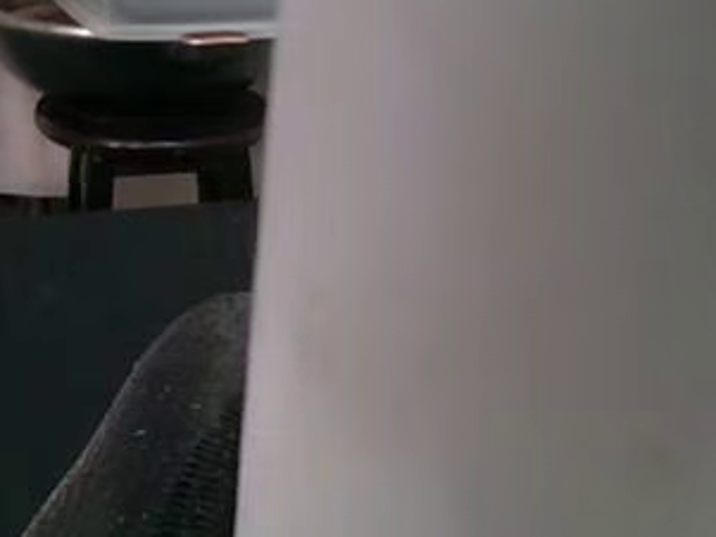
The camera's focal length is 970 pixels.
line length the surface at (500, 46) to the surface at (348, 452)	2.7 cm
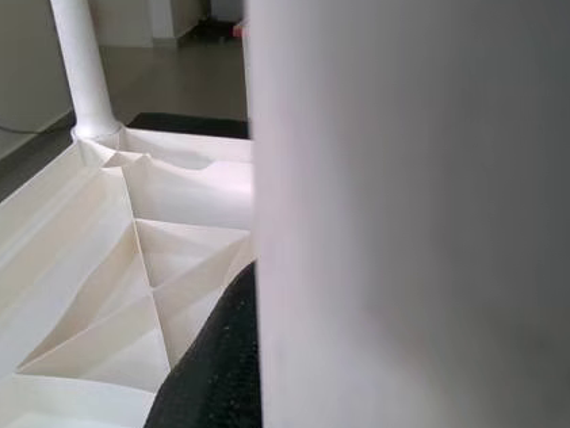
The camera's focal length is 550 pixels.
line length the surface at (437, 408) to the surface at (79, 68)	55.1 cm
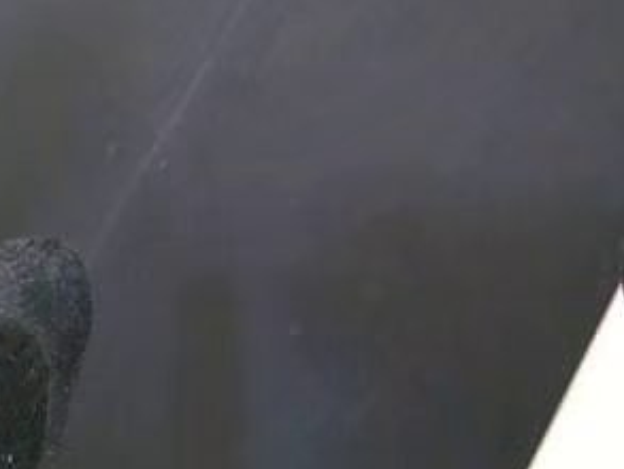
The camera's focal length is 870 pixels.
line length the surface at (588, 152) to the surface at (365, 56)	5.5 cm
